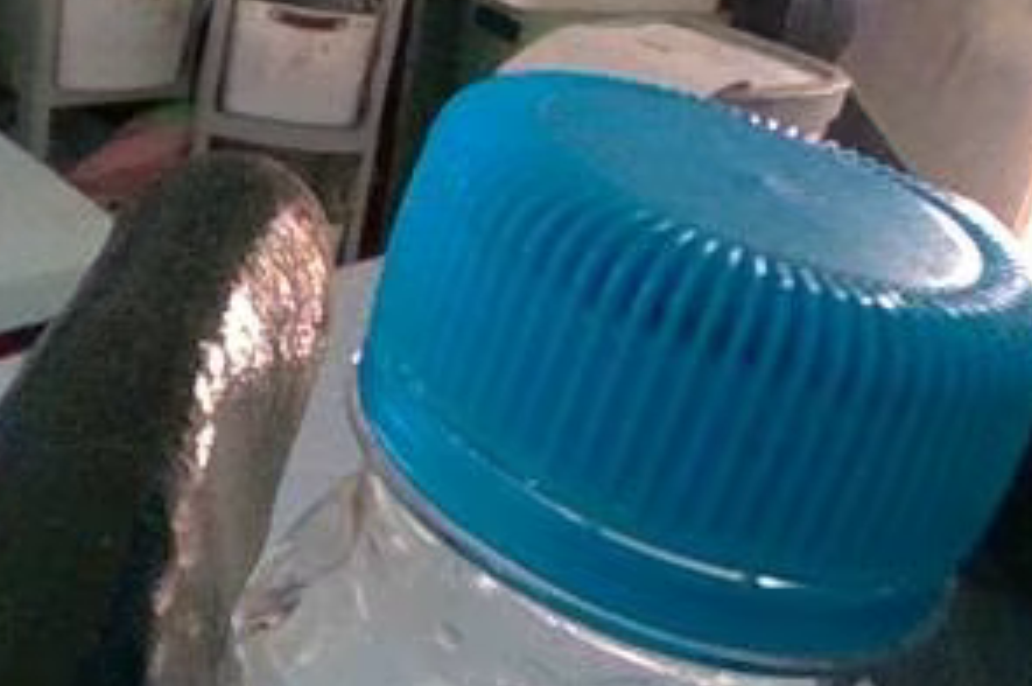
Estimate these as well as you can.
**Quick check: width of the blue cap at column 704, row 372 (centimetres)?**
3.1

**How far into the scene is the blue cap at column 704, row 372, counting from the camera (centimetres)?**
6.0

